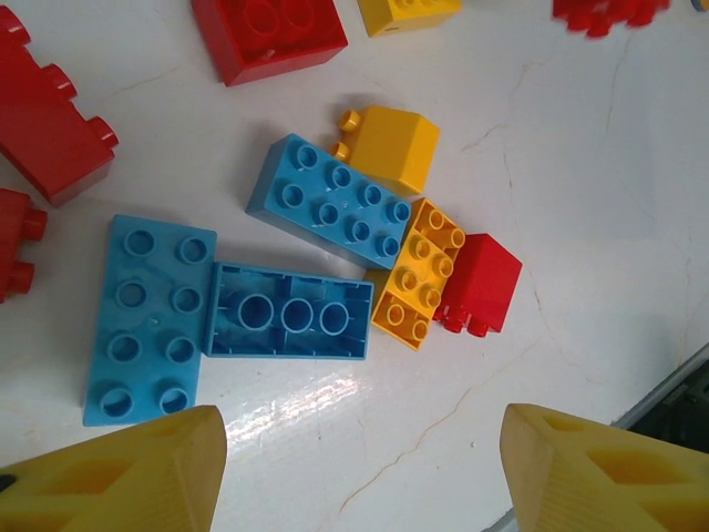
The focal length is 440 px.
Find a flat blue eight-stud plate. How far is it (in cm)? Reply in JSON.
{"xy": [144, 321], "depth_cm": 13.4}
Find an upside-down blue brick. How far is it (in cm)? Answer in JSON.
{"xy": [290, 316], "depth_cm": 16.4}
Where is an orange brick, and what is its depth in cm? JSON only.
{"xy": [421, 272], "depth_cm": 19.8}
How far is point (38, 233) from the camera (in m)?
0.126
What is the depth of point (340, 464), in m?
0.197
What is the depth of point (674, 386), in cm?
39.1
